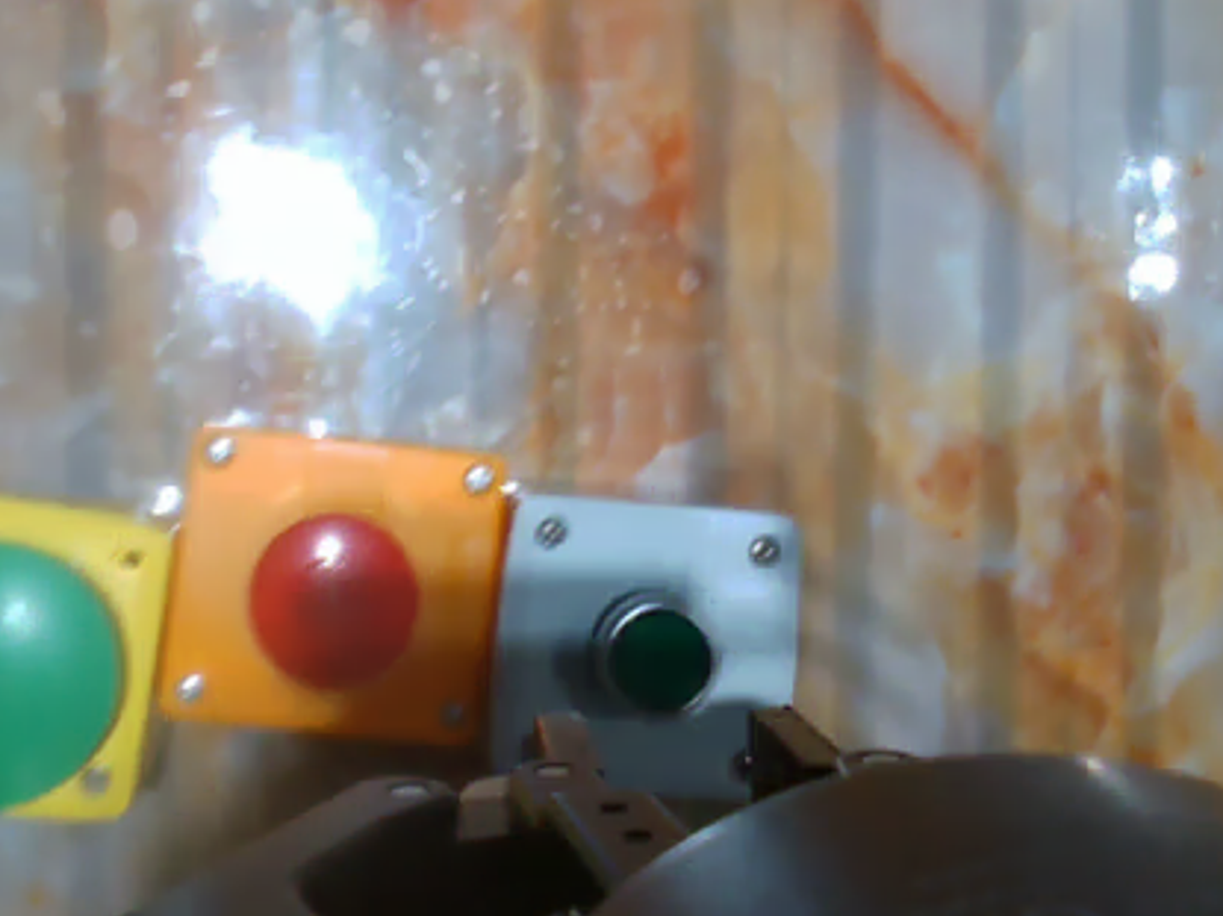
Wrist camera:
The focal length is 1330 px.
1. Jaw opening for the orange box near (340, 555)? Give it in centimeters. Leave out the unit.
7.8
